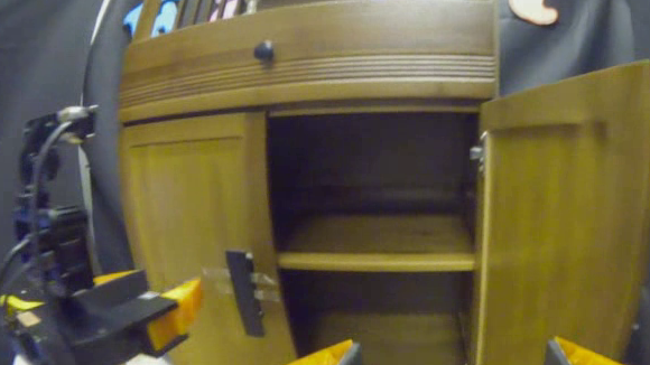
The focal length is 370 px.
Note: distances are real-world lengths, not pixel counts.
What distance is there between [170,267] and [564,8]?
3.975 ft

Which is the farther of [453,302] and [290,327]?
[453,302]

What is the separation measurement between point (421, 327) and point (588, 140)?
0.655m

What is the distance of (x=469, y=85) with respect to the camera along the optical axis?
37.4 centimetres

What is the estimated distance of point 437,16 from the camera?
37.7 centimetres

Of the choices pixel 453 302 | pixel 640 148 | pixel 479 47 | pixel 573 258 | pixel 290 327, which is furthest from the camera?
pixel 453 302

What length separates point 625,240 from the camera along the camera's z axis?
0.134 m

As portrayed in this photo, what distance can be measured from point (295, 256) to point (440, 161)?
16.75 inches

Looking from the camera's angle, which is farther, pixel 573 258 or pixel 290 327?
pixel 290 327

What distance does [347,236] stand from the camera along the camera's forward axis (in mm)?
546

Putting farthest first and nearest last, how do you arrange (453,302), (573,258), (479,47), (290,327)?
(453,302), (290,327), (479,47), (573,258)

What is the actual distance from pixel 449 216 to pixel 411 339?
305 millimetres

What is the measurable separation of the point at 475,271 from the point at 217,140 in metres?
0.394

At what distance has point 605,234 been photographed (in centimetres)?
15.3

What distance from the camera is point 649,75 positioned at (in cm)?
11.3

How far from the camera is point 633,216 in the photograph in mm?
128

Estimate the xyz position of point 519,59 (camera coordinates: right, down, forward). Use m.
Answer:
(0.504, -0.404, 0.830)

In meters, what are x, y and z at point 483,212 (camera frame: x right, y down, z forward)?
(0.182, 0.039, 0.382)

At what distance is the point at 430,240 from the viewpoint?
505 millimetres

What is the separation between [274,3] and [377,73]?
595 mm

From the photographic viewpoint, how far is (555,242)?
216 millimetres

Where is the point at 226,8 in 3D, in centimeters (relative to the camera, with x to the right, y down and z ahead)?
(-27.7, -46.4, 75.1)

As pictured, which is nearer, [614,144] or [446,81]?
[614,144]
